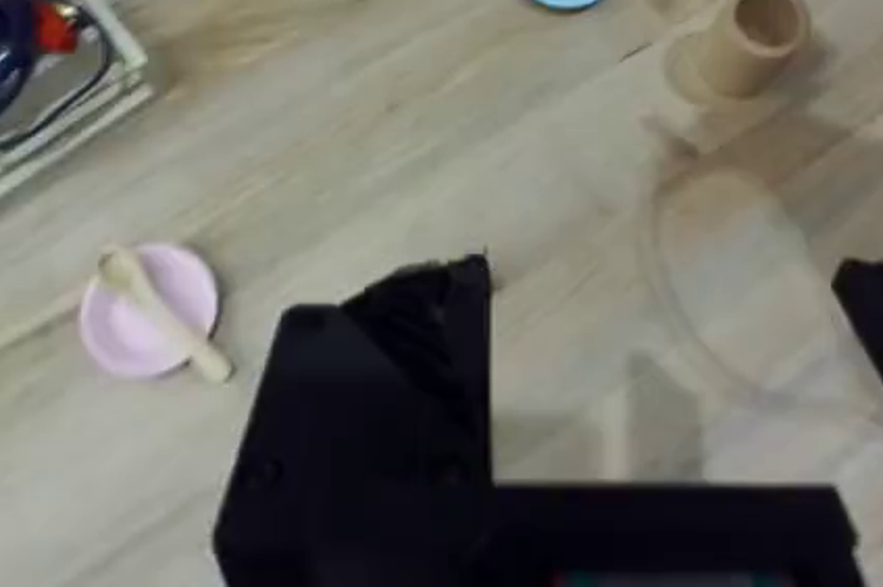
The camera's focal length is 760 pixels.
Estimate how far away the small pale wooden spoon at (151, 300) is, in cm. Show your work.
Real span ≈ 11.0 cm
Opposite edges: (104, 253), (227, 377)
Span in pixels = √((227 − 104)² + (377 − 253)²) = 175 px
Distance = focal length × real span ÷ span in pixels = 760 × 11.0 ÷ 175 = 47.8 cm
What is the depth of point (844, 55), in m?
0.56
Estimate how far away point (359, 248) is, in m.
0.48
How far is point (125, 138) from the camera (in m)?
0.50
